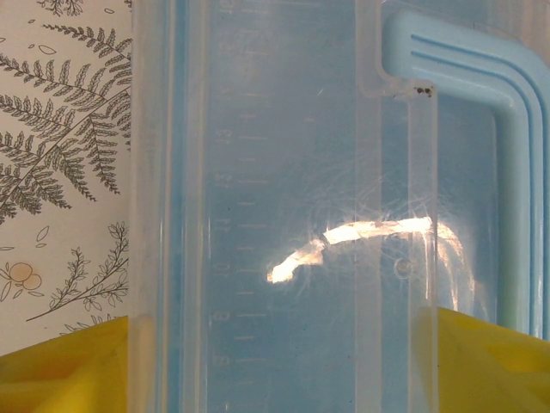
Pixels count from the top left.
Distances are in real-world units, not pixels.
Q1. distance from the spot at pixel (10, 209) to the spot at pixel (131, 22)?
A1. Approx. 0.121m.

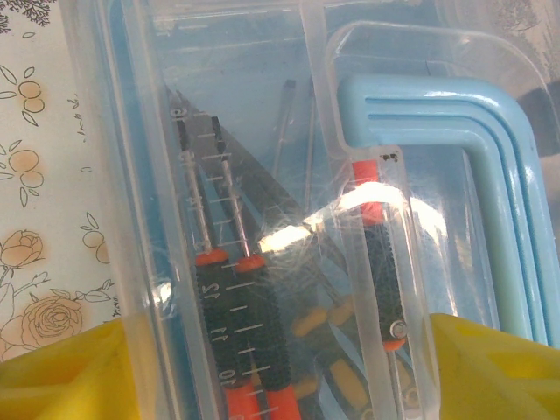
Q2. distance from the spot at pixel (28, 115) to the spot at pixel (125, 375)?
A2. Approx. 0.160m.

